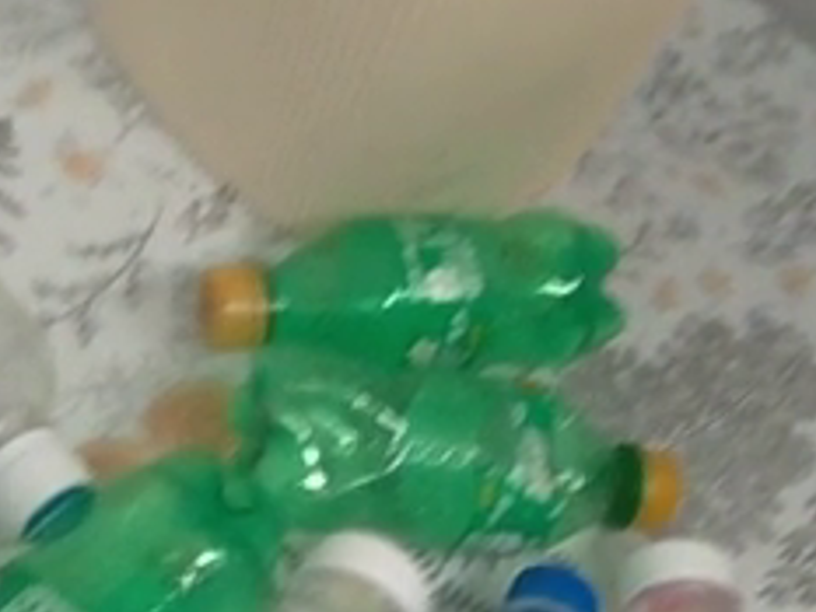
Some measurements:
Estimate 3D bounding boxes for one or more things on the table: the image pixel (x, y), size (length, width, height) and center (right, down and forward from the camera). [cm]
- green plastic bottle: [432, 456], [15.8, 5.2, 5.8], [1.8, 6.2, 46.1] cm

